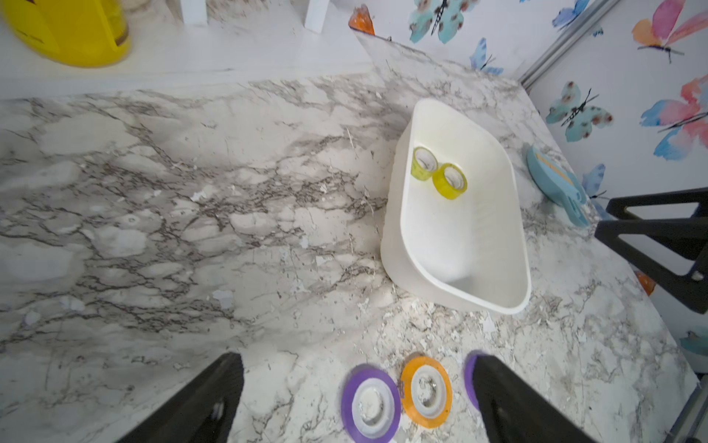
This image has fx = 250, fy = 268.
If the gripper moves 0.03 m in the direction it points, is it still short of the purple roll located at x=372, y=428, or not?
Yes.
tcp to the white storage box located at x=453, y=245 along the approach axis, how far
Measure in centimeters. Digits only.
21
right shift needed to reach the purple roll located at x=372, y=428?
Yes.
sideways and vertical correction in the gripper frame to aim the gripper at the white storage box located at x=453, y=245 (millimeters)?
right: 123, down: 76
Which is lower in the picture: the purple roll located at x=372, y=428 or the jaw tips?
The purple roll located at x=372, y=428.
